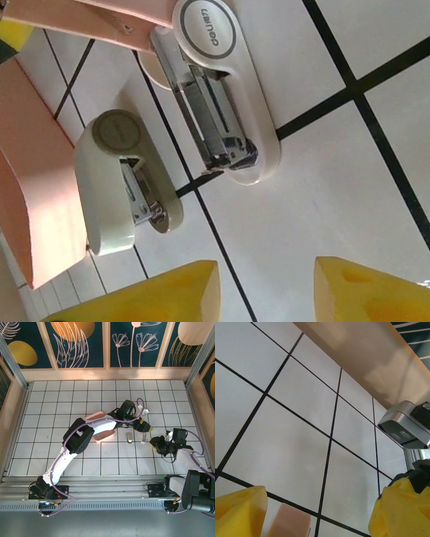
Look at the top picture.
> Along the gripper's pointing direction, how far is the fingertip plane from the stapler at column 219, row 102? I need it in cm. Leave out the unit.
5.4
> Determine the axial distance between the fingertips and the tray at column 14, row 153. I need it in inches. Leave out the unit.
6.3
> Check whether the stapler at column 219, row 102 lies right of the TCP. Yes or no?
no
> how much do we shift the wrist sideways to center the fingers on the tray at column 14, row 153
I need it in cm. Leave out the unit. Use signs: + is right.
-16.3
